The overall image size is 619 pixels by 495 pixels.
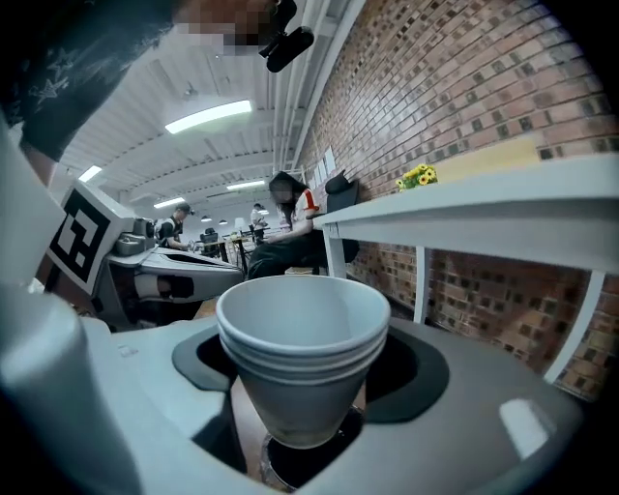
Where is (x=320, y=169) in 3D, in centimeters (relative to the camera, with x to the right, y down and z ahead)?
(18.6, -98.1, 191.7)

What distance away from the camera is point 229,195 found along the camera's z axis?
4423 millimetres

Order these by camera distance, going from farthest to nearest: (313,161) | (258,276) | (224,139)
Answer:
1. (224,139)
2. (313,161)
3. (258,276)

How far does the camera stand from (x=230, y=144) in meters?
2.72

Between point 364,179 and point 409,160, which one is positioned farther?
point 364,179

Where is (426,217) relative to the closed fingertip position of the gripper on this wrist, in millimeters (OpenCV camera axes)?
(146, -80, 37)

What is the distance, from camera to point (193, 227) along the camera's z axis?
14.179 feet

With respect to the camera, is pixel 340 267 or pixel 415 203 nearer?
pixel 415 203

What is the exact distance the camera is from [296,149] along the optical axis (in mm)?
3119

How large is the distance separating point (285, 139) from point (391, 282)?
2.92 metres

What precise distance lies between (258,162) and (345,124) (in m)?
3.01

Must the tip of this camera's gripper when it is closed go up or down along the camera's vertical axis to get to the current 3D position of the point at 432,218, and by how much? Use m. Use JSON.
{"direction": "up", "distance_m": 0.077}

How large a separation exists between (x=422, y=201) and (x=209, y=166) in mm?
4400

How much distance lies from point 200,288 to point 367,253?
50.04 inches

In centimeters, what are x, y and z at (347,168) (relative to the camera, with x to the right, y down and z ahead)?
(37.9, -67.0, 126.8)

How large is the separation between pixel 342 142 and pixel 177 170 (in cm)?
421.0

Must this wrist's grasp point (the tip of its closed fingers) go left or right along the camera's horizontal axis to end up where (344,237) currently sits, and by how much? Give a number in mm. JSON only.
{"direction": "right", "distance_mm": 104}

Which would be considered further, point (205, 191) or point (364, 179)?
point (205, 191)

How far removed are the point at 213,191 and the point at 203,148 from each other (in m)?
1.98

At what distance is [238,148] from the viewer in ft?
9.69

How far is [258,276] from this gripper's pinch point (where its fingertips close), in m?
0.89

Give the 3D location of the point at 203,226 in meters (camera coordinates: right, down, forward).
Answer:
(-3.565, -0.460, 4.419)

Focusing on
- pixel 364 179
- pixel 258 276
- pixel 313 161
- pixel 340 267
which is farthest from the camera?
pixel 313 161

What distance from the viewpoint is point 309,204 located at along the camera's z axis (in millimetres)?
1029

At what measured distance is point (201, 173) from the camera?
10.183ft

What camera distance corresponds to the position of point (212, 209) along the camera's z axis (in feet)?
14.38

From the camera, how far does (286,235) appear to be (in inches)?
39.08
